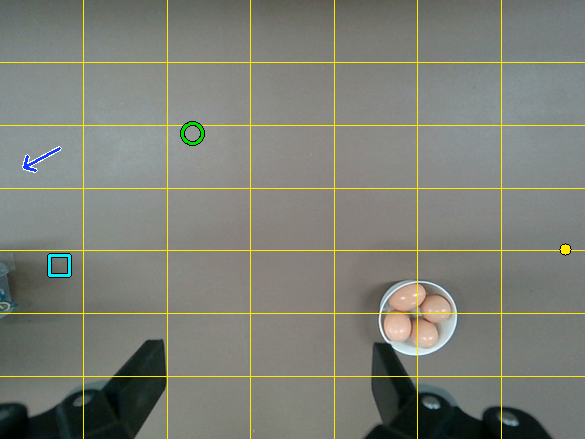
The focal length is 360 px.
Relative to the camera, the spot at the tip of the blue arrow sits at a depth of 56.3cm.
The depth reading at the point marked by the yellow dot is 56.4cm.
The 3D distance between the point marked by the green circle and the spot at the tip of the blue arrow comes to 28.0cm.
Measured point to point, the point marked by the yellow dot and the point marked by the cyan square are 82.8cm apart.
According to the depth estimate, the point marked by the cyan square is 58.3cm from the camera.
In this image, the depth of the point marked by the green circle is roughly 55.1cm.
